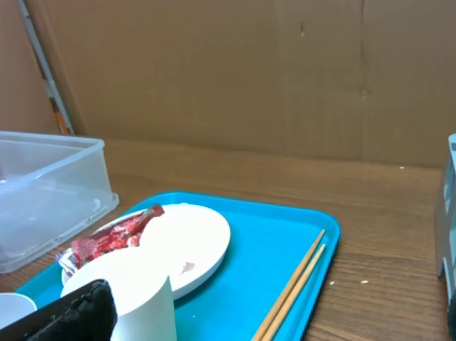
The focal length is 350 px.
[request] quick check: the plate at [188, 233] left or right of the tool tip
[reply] left
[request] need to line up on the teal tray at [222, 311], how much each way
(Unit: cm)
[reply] left: 5.7 and down: 19.1
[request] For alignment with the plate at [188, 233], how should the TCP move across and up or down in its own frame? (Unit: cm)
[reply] left: 11.9 and down: 18.6
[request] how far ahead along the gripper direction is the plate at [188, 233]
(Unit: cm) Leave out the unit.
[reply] 30.0
